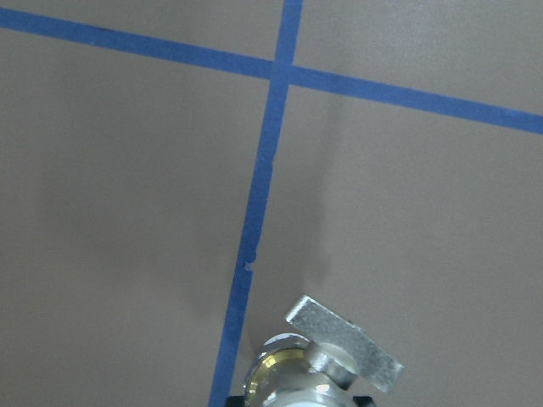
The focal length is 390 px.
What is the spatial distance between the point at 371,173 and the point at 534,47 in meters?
0.112

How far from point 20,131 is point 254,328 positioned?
0.161 meters

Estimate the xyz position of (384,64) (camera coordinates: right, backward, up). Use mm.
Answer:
(60, -209, 74)

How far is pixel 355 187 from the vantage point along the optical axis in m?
0.210

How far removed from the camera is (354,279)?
0.212 metres

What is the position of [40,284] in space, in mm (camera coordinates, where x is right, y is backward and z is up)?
(-122, -208, -42)

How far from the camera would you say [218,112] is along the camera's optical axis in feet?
0.679

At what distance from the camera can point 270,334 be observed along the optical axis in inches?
8.38

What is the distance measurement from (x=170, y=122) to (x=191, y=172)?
28 mm

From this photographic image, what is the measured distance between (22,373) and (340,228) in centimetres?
18.7

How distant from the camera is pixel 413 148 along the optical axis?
21.0 cm

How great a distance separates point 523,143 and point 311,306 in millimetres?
149

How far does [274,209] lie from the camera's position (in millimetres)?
210

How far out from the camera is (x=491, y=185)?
21.2cm

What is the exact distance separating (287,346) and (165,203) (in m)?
0.100

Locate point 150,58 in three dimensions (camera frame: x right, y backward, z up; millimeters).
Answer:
(-63, -205, 76)

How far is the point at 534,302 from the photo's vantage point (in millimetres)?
216

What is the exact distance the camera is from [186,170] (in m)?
0.208
